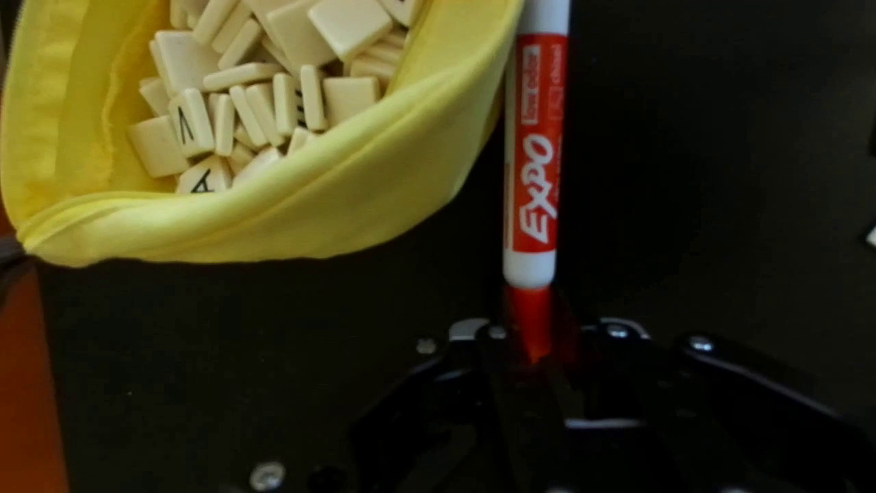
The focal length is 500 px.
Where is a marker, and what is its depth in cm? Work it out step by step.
Location: (536, 64)
Edge pixels: (505, 178), (559, 181)
Apparent size = √((559 − 505)² + (181 − 178)²) = 54 px
Physical size ≈ 1.6 cm
Distance from the camera = focal length × physical size ÷ apparent size = 500 × 1.6 ÷ 54 = 14.8 cm
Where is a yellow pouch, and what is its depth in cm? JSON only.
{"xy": [351, 192], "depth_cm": 13.1}
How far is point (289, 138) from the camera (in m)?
0.157
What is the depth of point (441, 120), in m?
0.119
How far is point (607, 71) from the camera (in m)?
0.163
